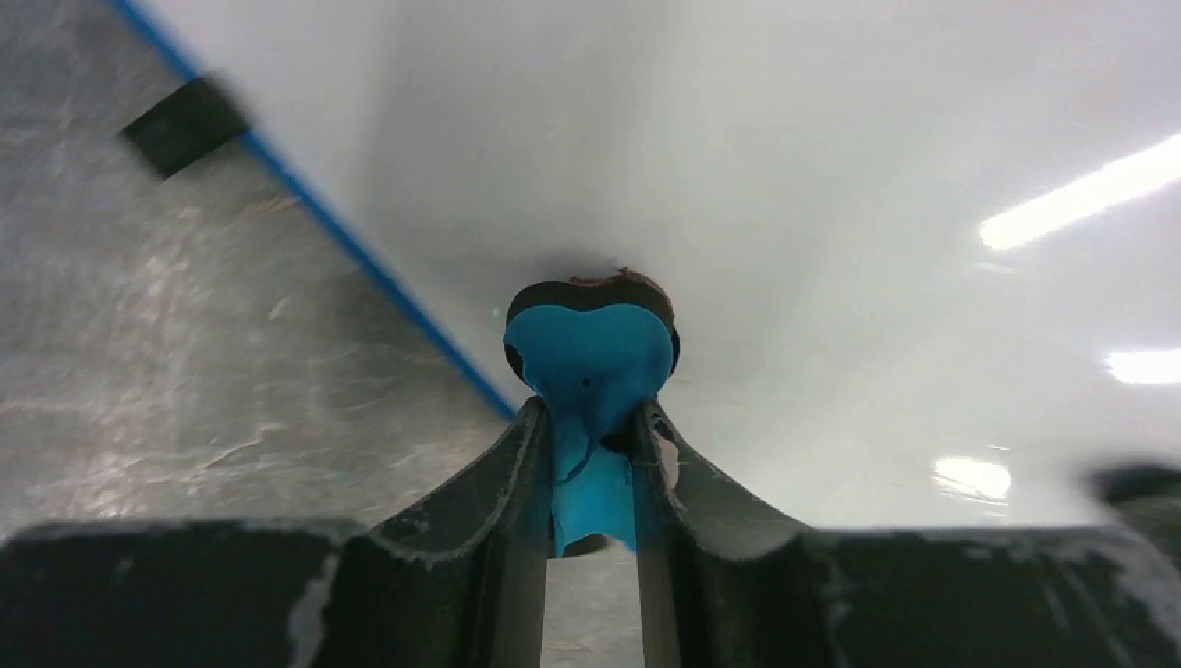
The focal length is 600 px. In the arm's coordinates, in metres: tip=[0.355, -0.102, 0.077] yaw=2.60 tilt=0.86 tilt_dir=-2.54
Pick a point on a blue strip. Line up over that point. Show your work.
Blue strip: pixel (183, 61)
Where the gripper would land: (591, 411)
Offset right in the picture ≈ -0.087 m
Offset up in the picture ≈ 0.089 m
Picture right, in the arm's axes = (cos(yaw), sin(yaw)) = (cos(2.60), sin(2.60)) = (-0.857, 0.516)
Picture up, in the arm's axes = (-sin(yaw), cos(yaw)) = (-0.516, -0.857)
Move = offset right · picture right + offset up · picture up = -0.087 · (-0.857, 0.516) + 0.089 · (-0.516, -0.857) = (0.029, -0.121) m
New position = tip + move = (0.355, -0.102) + (0.029, -0.121) = (0.384, -0.223) m
Length of the move = √(0.029² + (-0.121)²) = 0.124 m
Lined up to begin with (within 0.02 m)? 0.124 ≥ 0.02, so no
